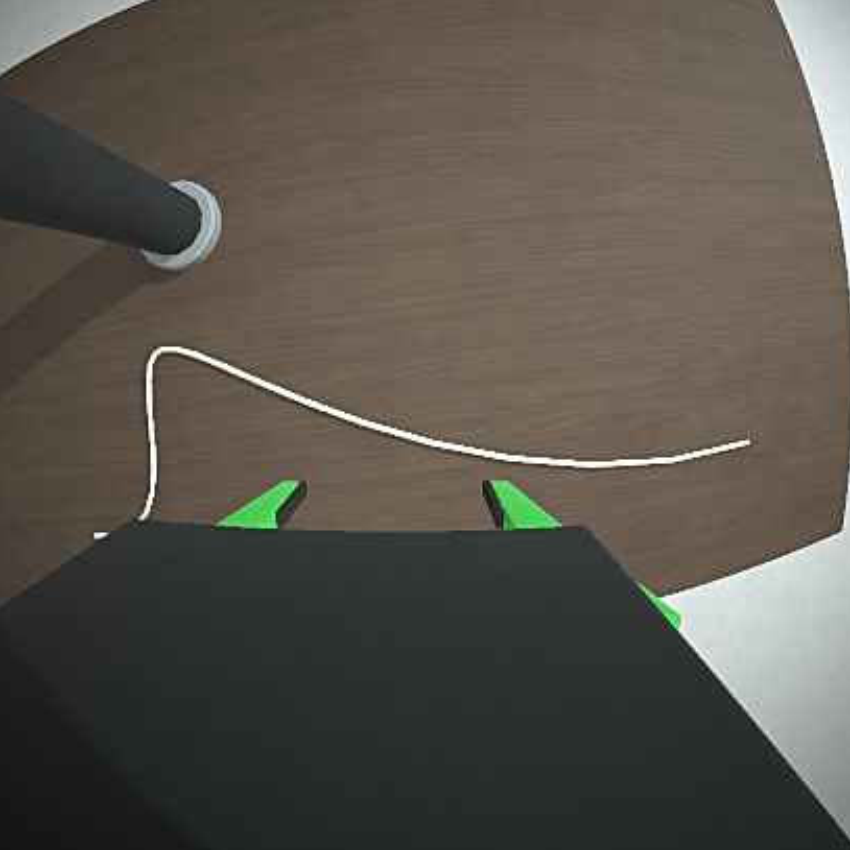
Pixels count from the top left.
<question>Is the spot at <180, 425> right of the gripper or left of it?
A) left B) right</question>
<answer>A)</answer>
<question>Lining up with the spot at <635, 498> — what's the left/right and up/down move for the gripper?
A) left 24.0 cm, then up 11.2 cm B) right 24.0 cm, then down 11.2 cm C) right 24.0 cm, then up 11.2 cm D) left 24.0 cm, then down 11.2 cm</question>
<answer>B)</answer>
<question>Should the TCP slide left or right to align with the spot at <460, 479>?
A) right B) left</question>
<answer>A)</answer>
